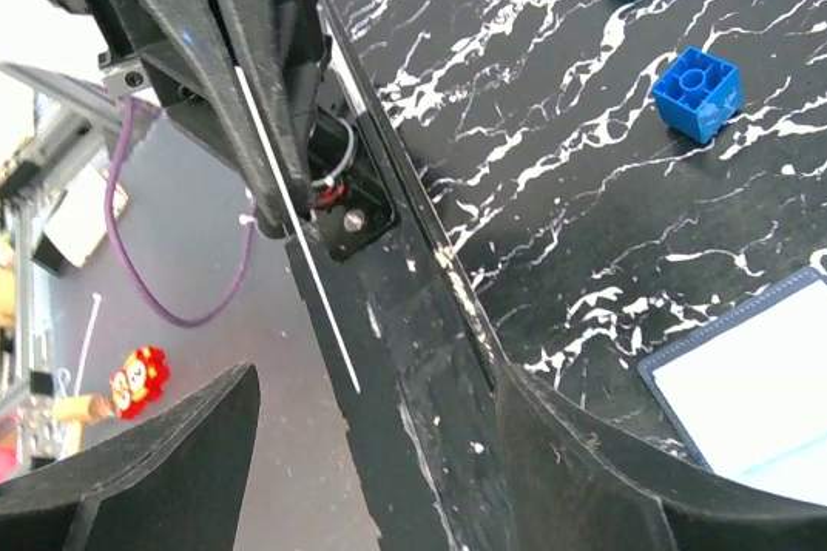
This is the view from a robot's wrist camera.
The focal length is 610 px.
Input: Estimate how much forward motion is left before the fingertips draw even with the small blue cube. (Unit: inches) Just the number.
Output: 9.0
Input: Is the small blue cube to your left, gripper-wise? True or false?
Output: False.
